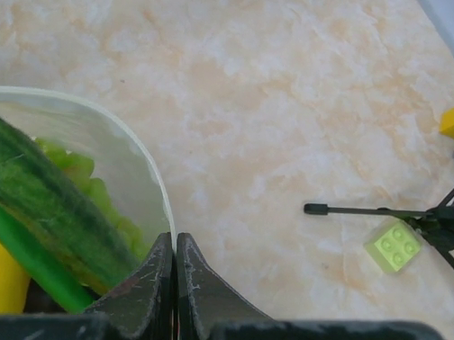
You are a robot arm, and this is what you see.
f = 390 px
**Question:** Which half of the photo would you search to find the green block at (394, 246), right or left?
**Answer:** right

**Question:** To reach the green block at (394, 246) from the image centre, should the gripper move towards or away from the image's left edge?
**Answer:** away from

